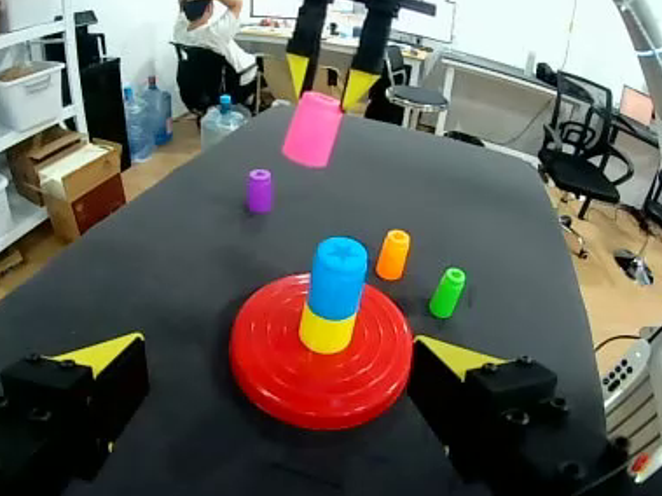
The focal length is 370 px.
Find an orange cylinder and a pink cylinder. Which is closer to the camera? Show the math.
Orange cylinder: at (395, 245), depth ≈ 40.4 cm
Pink cylinder: at (313, 130), depth ≈ 28.5 cm
Comparison: 28.5 < 40.4
Closer to the camera: pink cylinder
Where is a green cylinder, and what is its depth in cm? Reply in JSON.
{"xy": [449, 289], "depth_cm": 35.1}
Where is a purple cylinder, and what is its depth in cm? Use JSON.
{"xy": [259, 184], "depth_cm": 51.2}
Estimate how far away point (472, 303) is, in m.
0.390
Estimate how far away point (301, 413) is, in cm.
25.6
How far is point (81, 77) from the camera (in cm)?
175.2
